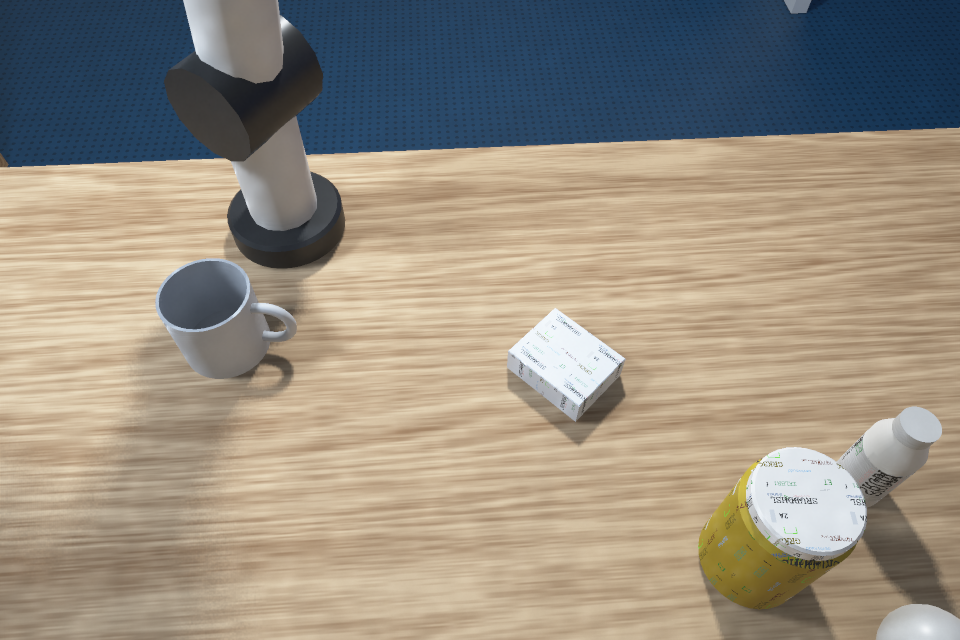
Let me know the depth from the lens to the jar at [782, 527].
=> Approx. 0.47 meters.
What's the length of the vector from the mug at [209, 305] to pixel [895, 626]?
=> Approx. 0.65 meters.
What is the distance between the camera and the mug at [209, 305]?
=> Approx. 0.72 meters.
